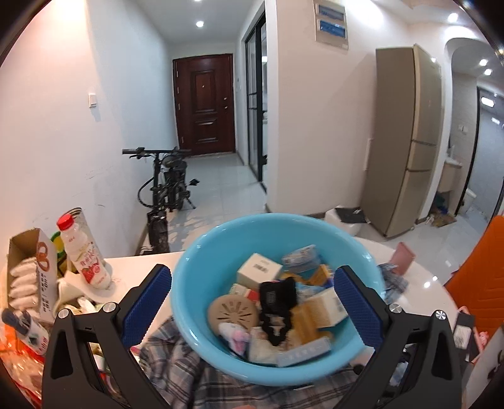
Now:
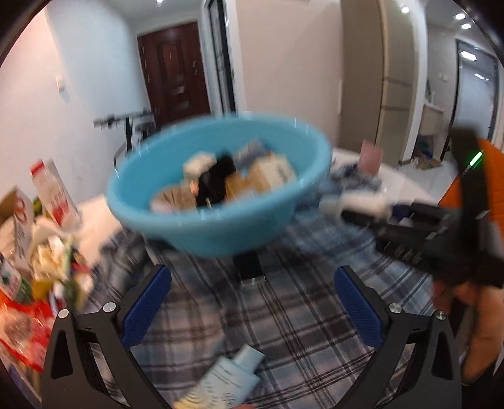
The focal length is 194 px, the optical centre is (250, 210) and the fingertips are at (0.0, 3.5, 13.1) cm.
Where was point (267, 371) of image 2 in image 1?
out of view
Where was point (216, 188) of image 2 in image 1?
[282, 315]
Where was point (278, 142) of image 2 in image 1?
[332, 254]
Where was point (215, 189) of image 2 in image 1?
[280, 315]
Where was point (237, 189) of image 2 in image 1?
[302, 319]
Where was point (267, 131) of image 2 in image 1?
[322, 239]
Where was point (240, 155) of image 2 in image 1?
[293, 261]
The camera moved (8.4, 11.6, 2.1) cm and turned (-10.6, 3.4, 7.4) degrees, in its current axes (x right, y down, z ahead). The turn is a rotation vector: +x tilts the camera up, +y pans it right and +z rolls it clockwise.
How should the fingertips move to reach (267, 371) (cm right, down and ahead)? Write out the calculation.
In image 1: out of view, so can't triangulate
Depth: about 14.0 cm
Right of the camera: about 1.6 cm
Down from the camera: about 15.8 cm
From the fingertips = (right, down, depth) - fingertips = (1.6, 15.8, 14.0) - (0.0, 3.5, 13.1) = (1.6, 12.3, 0.9) cm
If I closed now, would that point be between the fingertips? no
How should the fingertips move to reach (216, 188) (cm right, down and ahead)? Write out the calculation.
In image 1: (282, 315)
Lens distortion: too large to triangulate
Depth: about 22.2 cm
Right of the camera = (x - centre x) * depth / focal length = (216 - 250) * 22.2 / 194 = -3.9 cm
Down from the camera = (y - centre y) * depth / focal length = (188 - 210) * 22.2 / 194 = -2.5 cm
From the fingertips = (right, down, depth) - fingertips = (-3.9, -2.5, 22.2) - (0.0, 3.5, 13.1) = (-3.9, -6.0, 9.1) cm
If I closed now, would that point be between the fingertips? no
